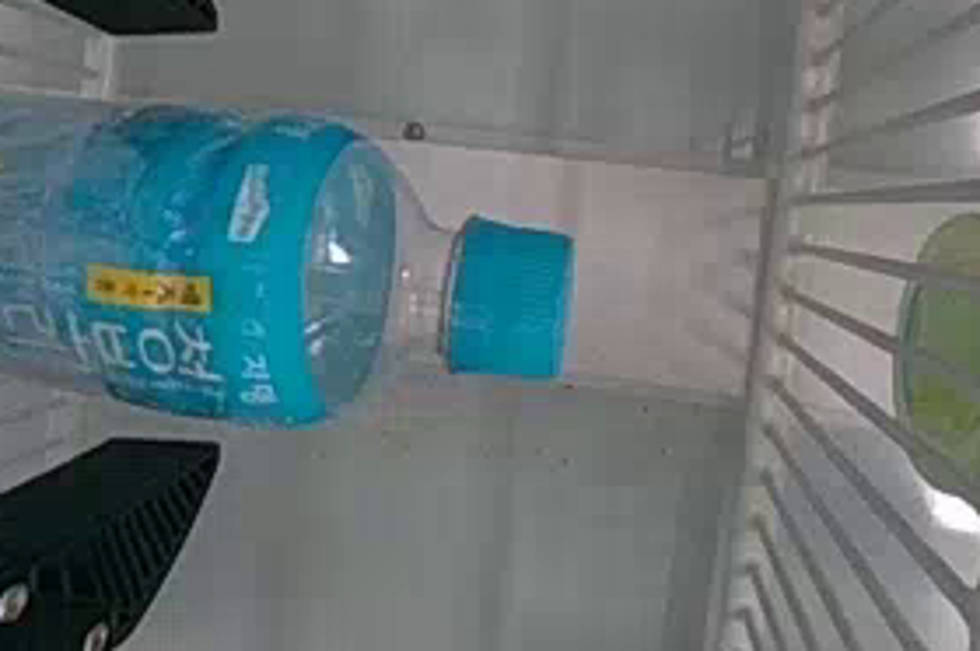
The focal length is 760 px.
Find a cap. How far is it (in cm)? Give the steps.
Location: (512, 274)
Opposite edges: (503, 373), (516, 230)
Size in the image = sqrt((516 - 503)**2 + (373 - 230)**2) = 144 px
True size ~ 2.8 cm
Depth = focal length * true size / size in the image = 760 * 2.8 / 144 = 14.8 cm
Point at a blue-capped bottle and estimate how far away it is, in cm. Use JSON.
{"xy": [183, 260], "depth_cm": 13.0}
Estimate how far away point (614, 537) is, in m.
0.308
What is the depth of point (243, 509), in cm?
33.0
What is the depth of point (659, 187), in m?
0.290
